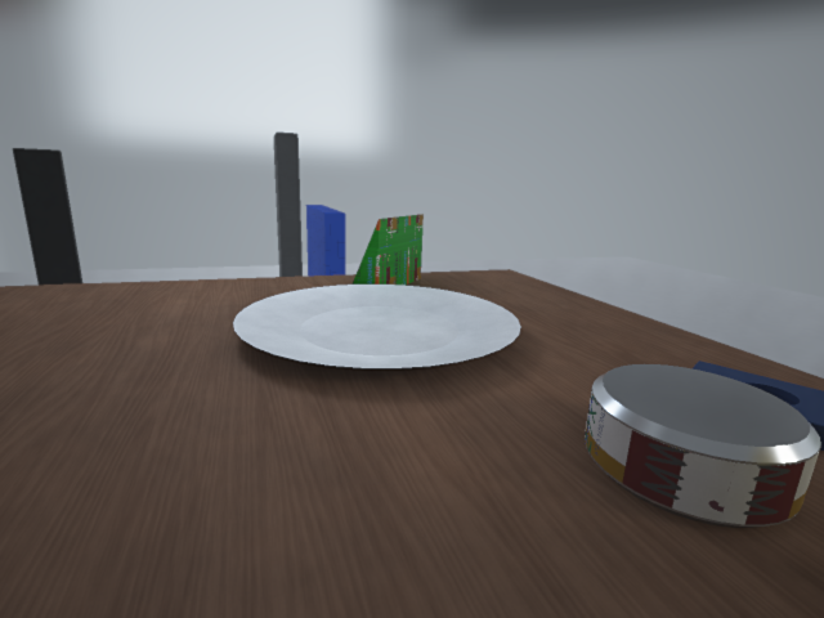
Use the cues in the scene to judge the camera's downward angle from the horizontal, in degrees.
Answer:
16°
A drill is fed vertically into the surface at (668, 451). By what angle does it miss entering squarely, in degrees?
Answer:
89°
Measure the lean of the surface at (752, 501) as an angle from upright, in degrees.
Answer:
0°
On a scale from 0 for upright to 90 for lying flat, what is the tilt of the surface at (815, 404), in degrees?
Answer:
90°
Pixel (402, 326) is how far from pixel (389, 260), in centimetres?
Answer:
14.5 centimetres
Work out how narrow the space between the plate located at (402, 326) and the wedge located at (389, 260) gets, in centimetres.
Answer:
0.6 centimetres
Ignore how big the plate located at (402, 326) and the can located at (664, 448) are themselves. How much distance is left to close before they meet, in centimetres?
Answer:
7.9 centimetres
